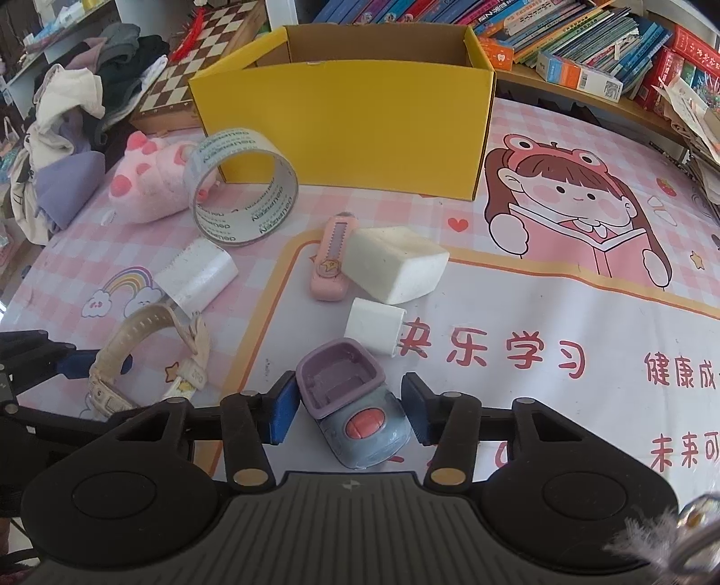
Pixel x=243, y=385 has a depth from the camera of 7.6 in.
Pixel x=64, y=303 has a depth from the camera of 9.8 in.
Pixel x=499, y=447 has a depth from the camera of 6.1 in.
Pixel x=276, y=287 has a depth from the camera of 9.2 in.
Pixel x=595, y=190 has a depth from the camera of 10.7 in.
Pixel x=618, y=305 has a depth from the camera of 7.8 in.
